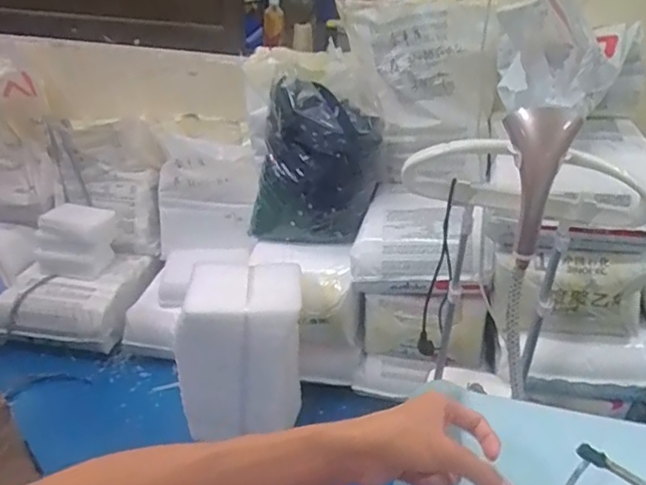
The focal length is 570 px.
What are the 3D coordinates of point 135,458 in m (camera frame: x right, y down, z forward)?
(-0.144, 0.166, 0.437)

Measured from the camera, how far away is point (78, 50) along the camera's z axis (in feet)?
6.393

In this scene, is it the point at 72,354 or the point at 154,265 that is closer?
the point at 72,354

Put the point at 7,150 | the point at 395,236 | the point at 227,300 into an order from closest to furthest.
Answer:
the point at 227,300
the point at 395,236
the point at 7,150

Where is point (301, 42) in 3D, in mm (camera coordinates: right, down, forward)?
(-74, -702, 2003)

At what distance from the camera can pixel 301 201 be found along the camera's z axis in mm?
1570

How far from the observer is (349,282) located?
4.951 feet

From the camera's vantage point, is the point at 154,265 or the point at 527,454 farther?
the point at 154,265

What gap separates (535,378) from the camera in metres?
1.414

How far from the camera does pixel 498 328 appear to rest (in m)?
1.457

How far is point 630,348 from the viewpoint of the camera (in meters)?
1.390

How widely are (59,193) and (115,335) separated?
2.009 ft

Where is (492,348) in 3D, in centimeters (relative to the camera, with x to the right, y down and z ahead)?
(46.4, 29.1, 156.2)

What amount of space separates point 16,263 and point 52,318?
0.860 feet

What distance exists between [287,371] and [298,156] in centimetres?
56.1

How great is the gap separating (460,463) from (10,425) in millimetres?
851

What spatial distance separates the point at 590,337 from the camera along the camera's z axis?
1.396 meters

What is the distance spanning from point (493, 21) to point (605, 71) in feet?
1.059

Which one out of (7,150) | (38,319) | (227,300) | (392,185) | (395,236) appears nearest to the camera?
(227,300)

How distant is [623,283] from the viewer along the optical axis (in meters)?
1.312

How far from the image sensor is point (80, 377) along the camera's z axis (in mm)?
1745

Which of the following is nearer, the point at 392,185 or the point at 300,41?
the point at 392,185

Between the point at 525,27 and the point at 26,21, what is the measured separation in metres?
1.761
